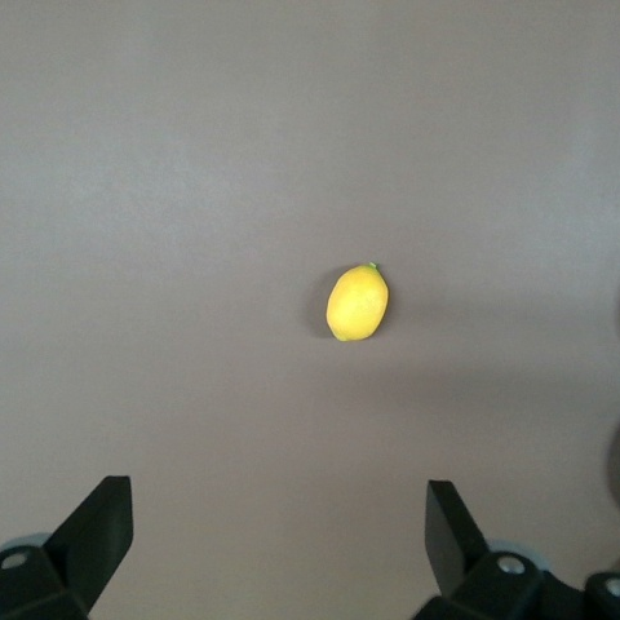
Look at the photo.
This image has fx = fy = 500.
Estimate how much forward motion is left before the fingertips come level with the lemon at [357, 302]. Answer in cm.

38.9 cm

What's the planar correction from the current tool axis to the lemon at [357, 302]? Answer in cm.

5.9 cm right, 4.2 cm up

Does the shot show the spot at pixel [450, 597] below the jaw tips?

Yes

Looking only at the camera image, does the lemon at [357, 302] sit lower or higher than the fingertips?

Higher

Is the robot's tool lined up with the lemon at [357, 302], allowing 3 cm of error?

No

